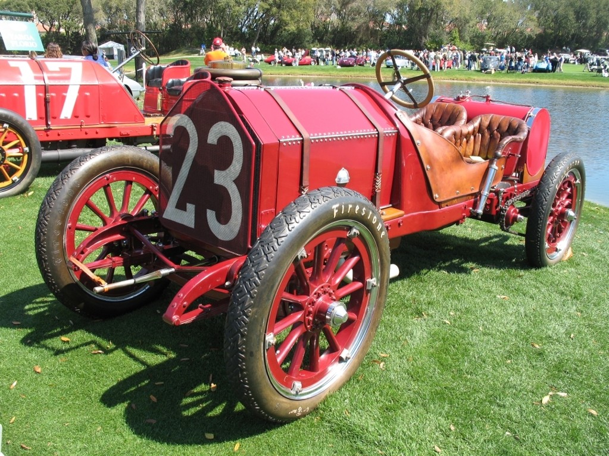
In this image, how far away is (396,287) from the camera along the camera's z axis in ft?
15.4

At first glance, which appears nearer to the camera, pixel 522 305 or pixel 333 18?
pixel 522 305

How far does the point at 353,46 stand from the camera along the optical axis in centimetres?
6769

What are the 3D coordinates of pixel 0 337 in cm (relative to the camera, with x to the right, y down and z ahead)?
(-201, 72, 362)

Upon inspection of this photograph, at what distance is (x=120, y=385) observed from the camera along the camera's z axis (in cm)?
321

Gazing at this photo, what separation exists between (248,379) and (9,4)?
6585cm

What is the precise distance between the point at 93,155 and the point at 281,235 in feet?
5.78

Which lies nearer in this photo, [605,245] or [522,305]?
[522,305]

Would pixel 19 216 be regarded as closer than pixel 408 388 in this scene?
No

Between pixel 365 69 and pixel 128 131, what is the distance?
35.7 metres

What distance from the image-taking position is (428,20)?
6550cm

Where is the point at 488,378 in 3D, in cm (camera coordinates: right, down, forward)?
(116, 95, 345)

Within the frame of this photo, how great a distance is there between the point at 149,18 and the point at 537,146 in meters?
67.0

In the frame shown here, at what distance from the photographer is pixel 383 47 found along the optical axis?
6750 cm

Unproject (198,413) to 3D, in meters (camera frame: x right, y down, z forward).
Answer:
(-0.58, 1.02, 3.00)

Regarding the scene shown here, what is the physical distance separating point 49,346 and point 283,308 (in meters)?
1.63

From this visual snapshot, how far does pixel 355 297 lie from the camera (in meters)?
3.20

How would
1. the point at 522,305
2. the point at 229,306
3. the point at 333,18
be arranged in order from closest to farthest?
the point at 229,306 < the point at 522,305 < the point at 333,18

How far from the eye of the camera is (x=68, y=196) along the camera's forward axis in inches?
134

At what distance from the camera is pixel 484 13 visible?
233 feet

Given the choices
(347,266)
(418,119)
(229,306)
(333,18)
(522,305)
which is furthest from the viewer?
(333,18)

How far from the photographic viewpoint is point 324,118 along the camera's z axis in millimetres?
3525

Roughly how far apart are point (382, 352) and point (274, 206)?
128 centimetres
